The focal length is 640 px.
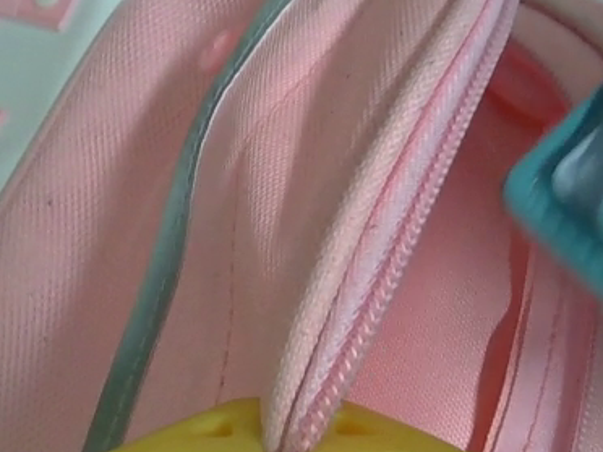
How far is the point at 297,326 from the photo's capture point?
8.8cm

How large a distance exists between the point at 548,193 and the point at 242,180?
53 mm

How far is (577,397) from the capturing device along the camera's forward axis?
0.544 feet

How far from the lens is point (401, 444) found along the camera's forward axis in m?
0.077

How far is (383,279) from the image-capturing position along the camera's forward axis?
0.306 ft

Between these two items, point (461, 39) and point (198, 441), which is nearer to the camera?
point (198, 441)

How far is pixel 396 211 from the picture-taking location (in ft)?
0.310

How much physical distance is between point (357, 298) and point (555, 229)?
0.036 meters

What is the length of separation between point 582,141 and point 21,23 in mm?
204

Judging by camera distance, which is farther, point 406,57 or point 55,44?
point 55,44

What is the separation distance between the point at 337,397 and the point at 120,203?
0.098 meters

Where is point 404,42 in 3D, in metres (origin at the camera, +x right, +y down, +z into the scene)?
(0.017, -0.029, 0.102)

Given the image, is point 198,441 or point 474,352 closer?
point 198,441

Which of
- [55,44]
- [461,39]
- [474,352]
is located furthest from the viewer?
[55,44]

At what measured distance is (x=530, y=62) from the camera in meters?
0.194

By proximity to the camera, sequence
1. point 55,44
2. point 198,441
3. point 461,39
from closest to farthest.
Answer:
point 198,441
point 461,39
point 55,44

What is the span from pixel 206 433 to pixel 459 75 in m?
0.064

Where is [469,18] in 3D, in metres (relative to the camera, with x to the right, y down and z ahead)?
(0.026, -0.033, 0.100)

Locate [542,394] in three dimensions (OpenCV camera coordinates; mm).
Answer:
(62, 43, 168)

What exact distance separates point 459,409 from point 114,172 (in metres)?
0.111

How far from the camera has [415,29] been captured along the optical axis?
10.3 centimetres

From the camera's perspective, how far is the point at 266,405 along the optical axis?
3.21 inches

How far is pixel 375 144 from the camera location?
0.312ft
